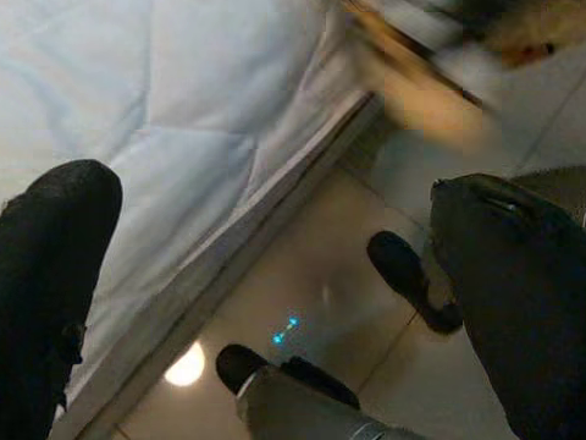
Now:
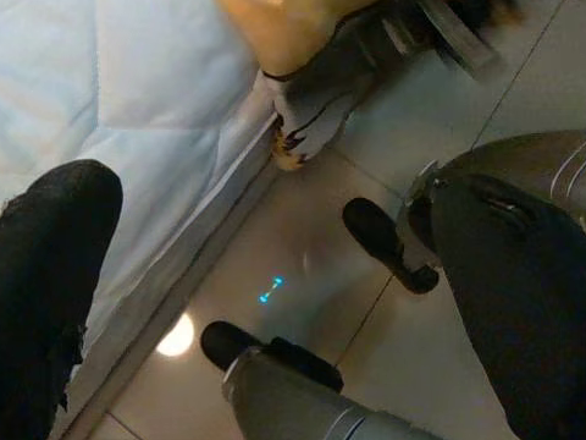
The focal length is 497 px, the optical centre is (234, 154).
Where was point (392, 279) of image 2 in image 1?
[415, 317]
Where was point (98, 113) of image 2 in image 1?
[146, 110]
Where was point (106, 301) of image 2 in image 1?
[136, 295]
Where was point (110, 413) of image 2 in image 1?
[120, 431]
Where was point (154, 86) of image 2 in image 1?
[202, 90]
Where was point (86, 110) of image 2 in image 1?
[136, 107]
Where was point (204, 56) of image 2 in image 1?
[251, 66]
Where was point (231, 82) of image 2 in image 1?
[274, 93]
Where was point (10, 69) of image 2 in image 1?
[71, 63]
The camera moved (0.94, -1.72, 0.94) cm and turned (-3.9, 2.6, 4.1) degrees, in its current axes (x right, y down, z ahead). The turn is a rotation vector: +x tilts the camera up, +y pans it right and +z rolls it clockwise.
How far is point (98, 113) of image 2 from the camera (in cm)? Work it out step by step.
Match in image 1: (146, 110)
Lens distortion: small
With the camera's turn undone = (146, 110) rotated by (3.9, -2.6, -4.1) degrees = (118, 82)
Disparity in y = 82 − 113 = -31 px
Pixels from centre = 82 − 154 = -72 px
Depth = (focal length × move down − pixels from centre × move ahead) ÷ disparity = (497 × (-1.72) − (-72) × 0.94) ÷ (-31) = (-854.84 − (-67.68)) ÷ (-31) = -787.16 ÷ (-31) = 25.4 cm
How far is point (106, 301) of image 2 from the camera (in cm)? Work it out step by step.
Match in image 1: (136, 295)
Lens distortion: small
With the camera's turn undone = (136, 295) rotated by (3.9, -2.6, -4.1) degrees = (123, 268)
Disparity in y = 268 − 301 = -33 px
Pixels from centre = 268 − 154 = 114 px
Depth = (focal length × move down − pixels from centre × move ahead) ÷ disparity = (497 × (-1.72) − 114 × 0.94) ÷ (-33) = (-854.84 − 107.16) ÷ (-33) = -962 ÷ (-33) = 29.2 cm
